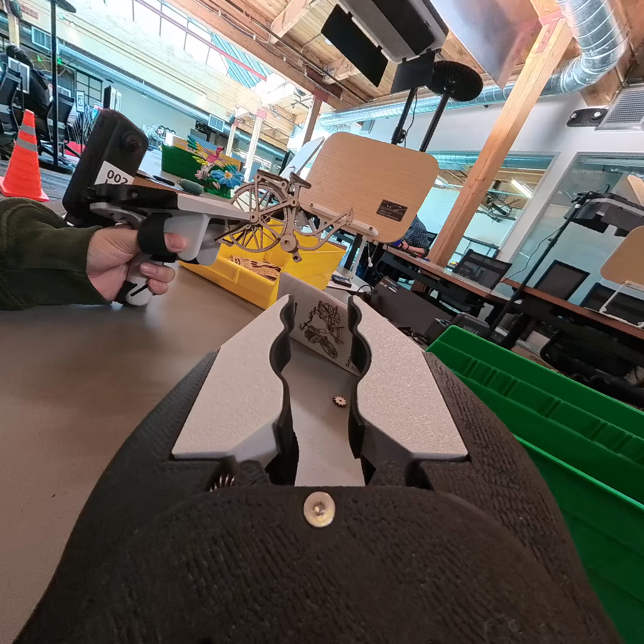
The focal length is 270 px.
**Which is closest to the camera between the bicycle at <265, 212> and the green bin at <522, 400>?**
bicycle

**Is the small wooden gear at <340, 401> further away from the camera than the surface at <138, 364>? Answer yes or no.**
yes

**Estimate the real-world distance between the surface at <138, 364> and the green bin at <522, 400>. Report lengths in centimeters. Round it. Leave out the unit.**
41

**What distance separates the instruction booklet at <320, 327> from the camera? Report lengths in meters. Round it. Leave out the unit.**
0.34

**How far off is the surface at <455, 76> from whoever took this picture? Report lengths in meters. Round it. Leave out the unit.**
1.75

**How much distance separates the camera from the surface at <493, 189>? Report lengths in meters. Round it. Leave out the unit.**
4.99

